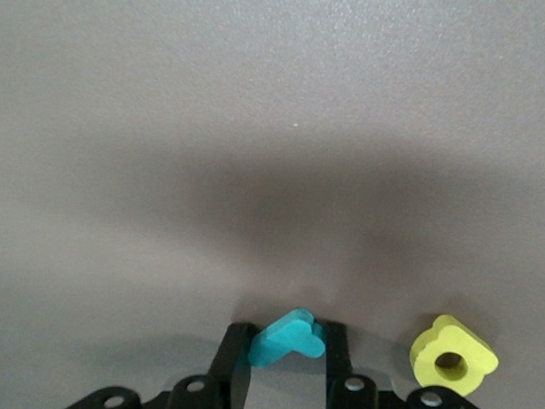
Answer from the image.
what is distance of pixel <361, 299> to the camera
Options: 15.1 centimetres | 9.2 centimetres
15.1 centimetres
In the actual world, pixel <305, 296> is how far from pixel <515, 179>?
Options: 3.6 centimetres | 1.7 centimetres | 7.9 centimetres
7.9 centimetres
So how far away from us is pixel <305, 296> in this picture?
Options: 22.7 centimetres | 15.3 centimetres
15.3 centimetres
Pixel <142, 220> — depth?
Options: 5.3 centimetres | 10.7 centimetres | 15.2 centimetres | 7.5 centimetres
15.2 centimetres
